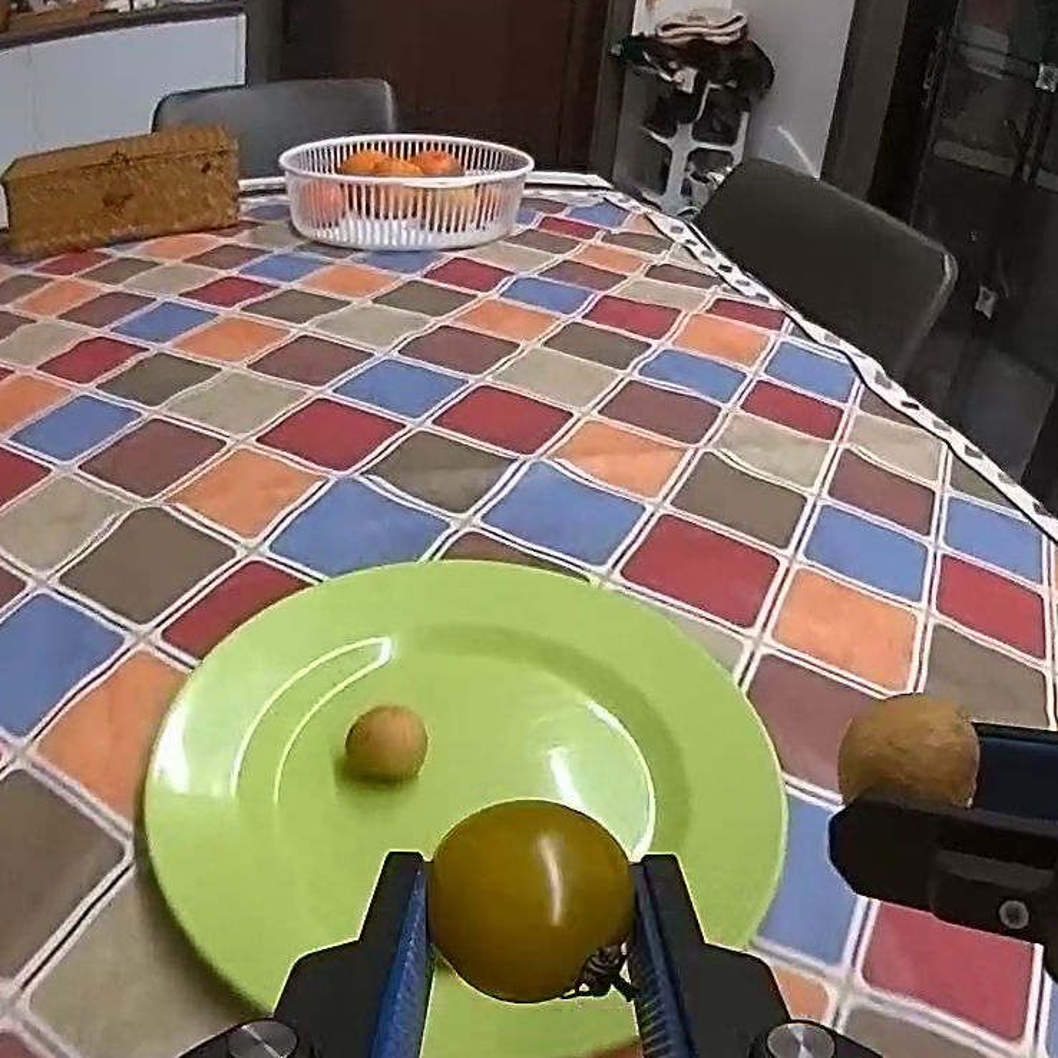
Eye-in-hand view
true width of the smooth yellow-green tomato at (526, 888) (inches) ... 1.1
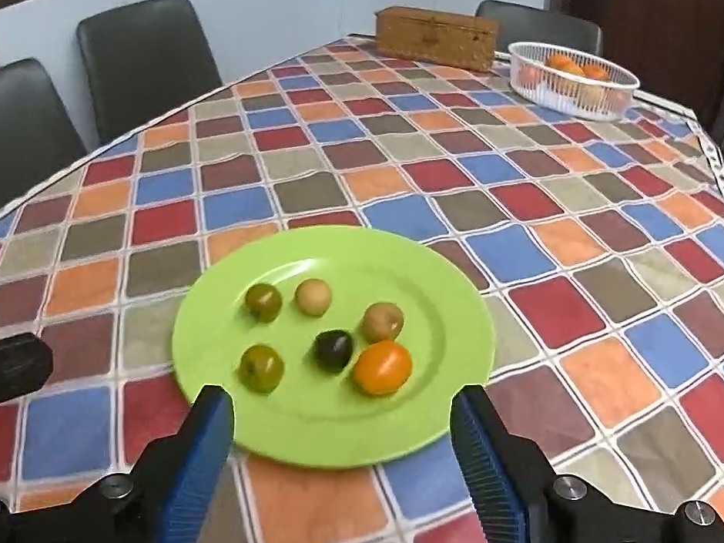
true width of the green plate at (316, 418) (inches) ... 8.5
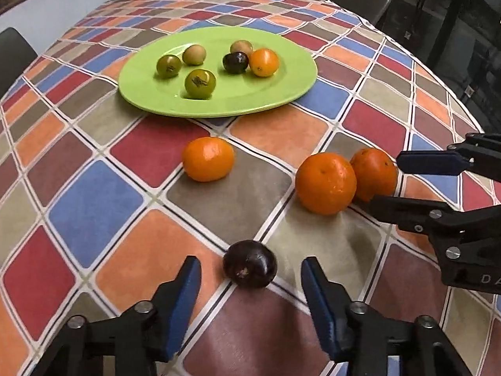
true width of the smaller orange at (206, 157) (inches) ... 1.3
